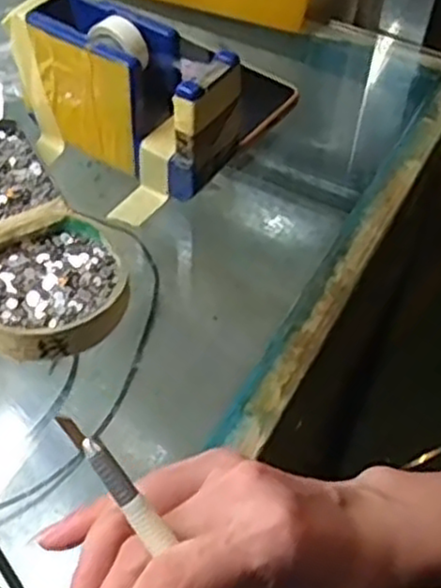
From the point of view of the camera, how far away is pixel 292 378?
0.366 m

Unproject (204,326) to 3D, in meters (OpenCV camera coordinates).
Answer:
(-0.013, 0.026, 0.594)

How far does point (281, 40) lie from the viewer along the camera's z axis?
22.08 inches

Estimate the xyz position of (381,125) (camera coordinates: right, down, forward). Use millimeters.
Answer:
(136, -144, 626)

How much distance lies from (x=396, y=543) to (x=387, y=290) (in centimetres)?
86.3

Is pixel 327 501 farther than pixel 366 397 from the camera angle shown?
No

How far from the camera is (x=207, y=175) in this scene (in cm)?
43.2

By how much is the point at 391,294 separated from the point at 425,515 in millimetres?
856

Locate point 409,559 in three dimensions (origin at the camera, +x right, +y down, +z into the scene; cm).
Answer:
(7.3, 10.2, 29.3)

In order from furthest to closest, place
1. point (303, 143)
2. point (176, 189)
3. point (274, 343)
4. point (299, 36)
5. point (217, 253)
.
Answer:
1. point (303, 143)
2. point (217, 253)
3. point (299, 36)
4. point (176, 189)
5. point (274, 343)

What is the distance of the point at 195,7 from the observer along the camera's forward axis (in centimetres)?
56.7

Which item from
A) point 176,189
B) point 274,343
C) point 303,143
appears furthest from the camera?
point 303,143

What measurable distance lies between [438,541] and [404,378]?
915 millimetres

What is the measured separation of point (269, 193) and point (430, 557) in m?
0.436

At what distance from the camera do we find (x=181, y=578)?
23.4 cm

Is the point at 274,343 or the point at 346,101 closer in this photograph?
the point at 274,343

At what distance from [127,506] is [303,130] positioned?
0.549 m

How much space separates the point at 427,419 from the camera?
48.04 inches

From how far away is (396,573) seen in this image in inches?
11.45

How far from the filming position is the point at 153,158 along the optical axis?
16.50 inches

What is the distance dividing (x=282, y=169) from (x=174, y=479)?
0.465 m

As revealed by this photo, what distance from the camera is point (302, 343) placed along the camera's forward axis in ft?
1.245

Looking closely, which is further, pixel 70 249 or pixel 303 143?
pixel 303 143
